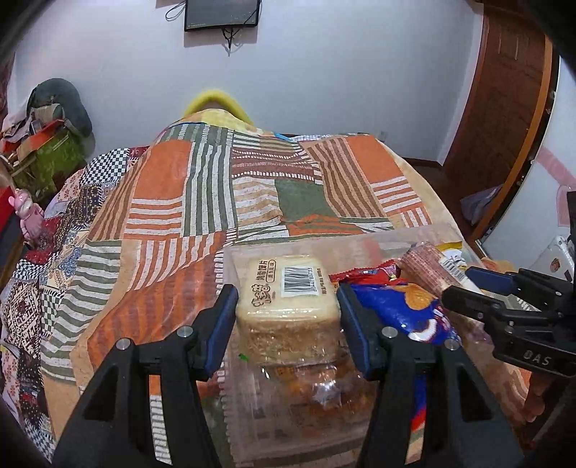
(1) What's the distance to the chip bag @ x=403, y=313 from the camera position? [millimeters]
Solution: Around 103 millimeters.
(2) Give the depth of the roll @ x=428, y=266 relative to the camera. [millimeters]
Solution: About 162 millimeters.
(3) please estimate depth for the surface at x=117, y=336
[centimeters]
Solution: It's roughly 16.8 centimeters from the lens.
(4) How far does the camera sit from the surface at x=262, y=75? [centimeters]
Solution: That's 105.1 centimeters.
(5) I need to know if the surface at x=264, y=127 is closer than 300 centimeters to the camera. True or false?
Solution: True
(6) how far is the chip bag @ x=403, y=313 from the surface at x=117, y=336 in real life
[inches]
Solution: 10.5 inches or so.
